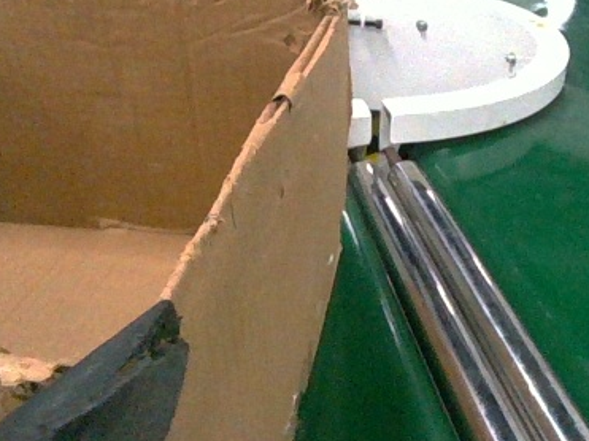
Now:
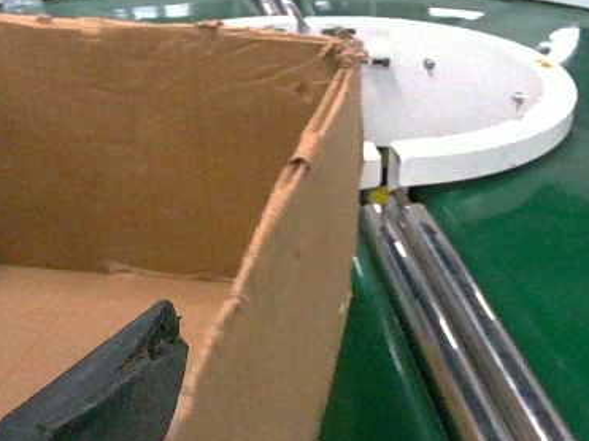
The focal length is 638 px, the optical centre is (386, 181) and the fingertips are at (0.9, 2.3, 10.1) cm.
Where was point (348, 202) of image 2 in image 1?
[335, 149]
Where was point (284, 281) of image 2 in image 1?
[267, 215]
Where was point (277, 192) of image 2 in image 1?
[259, 126]
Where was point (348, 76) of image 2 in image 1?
[334, 22]
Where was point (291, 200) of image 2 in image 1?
[272, 135]
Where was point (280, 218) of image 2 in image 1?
[261, 150]
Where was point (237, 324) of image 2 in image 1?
[215, 246]
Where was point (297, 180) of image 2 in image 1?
[279, 115]
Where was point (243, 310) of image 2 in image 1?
[222, 233]
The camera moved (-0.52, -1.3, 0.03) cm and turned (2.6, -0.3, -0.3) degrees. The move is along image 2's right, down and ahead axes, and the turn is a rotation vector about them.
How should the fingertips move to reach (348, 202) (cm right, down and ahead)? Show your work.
Same point in image 1: (335, 149)
Lens distortion: small
With the camera's turn undone = (335, 149) rotated by (-2.6, 0.3, 0.3) degrees = (339, 178)
Shift in y = 178 - 202 = -24 px
Pixels from centre = 178 - 181 = -3 px
Depth = (focal length · move down - pixels from centre · move ahead) / shift = (638 · (-1.3) - (-3) · 0.03) / (-24) = (-829.4 - (-0.09)) / (-24) = -829.31 / (-24) = 34.6 cm
Right of the camera = (x - centre x) · depth / focal length = (348 - 386) · 34.6 / 638 = -2.1 cm
Down from the camera = (y - centre y) · depth / focal length = (202 - 181) · 34.6 / 638 = 1.1 cm
From the fingertips = (right, down, depth) - fingertips = (-2.1, 1.1, 34.6) - (0.9, 2.3, 10.1) = (-3.0, -1.2, 24.5) cm
Between the fingers? no
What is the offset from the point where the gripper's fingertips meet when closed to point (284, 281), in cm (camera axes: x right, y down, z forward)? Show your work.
Same point in image 1: (267, 215)
Lens distortion: small
With the camera's turn undone = (267, 215) rotated by (-2.6, 0.3, 0.3) degrees = (270, 243)
Shift in y = 243 - 281 = -38 px
Pixels from centre = 243 - 181 = 62 px
Depth = (focal length · move down - pixels from centre · move ahead) / shift = (638 · (-1.3) - 62 · 0.03) / (-38) = (-829.4 - 1.86) / (-38) = -831.26 / (-38) = 21.9 cm
Right of the camera = (x - centre x) · depth / focal length = (284 - 386) · 21.9 / 638 = -3.5 cm
Down from the camera = (y - centre y) · depth / focal length = (281 - 181) · 21.9 / 638 = 3.4 cm
From the fingertips = (right, down, depth) - fingertips = (-3.5, 3.4, 21.9) - (0.9, 2.3, 10.1) = (-4.4, 1.1, 11.8) cm
Between the fingers? no
